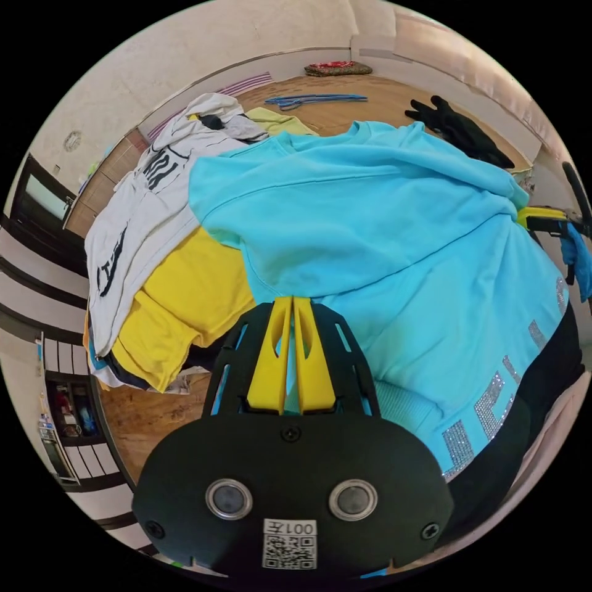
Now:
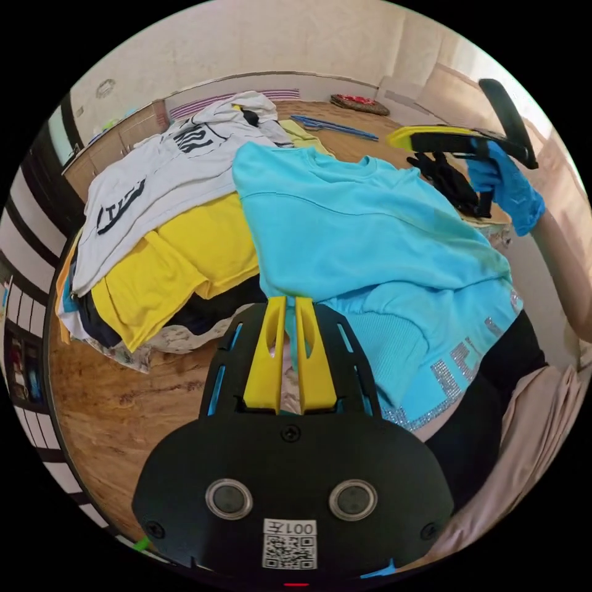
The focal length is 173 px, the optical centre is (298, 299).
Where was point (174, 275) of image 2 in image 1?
[169, 333]
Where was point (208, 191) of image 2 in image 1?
[176, 231]
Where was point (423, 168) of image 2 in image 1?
[427, 120]
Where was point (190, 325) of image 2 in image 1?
[203, 364]
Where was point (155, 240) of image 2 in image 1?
[144, 299]
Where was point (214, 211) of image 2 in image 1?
[187, 253]
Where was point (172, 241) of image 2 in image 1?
[157, 298]
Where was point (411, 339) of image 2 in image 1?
[417, 418]
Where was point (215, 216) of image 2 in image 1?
[189, 259]
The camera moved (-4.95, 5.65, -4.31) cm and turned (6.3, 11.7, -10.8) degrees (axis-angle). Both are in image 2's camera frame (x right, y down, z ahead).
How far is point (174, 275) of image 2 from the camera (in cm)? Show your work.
Same point in image 1: (169, 333)
Lens distortion: too large to triangulate
Depth ≈ 18.7 cm
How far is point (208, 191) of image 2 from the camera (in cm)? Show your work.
Same point in image 1: (176, 231)
Lens distortion: too large to triangulate
Depth ≈ 21.3 cm
